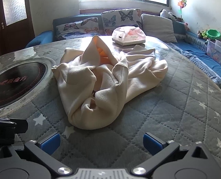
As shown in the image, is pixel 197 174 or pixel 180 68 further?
pixel 180 68

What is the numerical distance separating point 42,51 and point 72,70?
0.342 meters

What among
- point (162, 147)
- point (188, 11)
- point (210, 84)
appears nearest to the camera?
point (162, 147)

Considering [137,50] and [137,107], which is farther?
[137,50]

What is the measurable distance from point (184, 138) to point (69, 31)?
185.7 centimetres

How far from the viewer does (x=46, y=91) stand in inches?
9.75

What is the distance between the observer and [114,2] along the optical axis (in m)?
2.220

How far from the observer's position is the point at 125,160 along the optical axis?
13.8 cm

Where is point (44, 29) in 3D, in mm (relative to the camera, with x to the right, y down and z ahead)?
(-1036, -1015, 1718)

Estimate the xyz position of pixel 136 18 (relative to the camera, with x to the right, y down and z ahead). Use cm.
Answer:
(42.1, -111.8, 173.9)

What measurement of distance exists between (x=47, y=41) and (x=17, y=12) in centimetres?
140.2

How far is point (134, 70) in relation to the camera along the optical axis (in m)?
0.266

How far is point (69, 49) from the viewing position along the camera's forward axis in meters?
0.351

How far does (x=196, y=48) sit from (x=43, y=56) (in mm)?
2215

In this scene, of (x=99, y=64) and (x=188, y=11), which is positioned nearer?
(x=99, y=64)

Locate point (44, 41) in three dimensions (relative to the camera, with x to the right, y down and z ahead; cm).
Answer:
(-72.3, -56.3, 123.1)

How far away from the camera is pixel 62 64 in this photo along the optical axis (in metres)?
0.267

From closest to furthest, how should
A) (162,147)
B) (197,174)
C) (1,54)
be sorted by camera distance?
(197,174) → (162,147) → (1,54)

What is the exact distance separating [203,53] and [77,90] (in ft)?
7.004

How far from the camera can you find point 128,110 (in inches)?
8.19

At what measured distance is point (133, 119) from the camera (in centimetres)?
19.2

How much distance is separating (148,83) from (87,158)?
182mm

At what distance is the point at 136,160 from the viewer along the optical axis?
0.138 meters
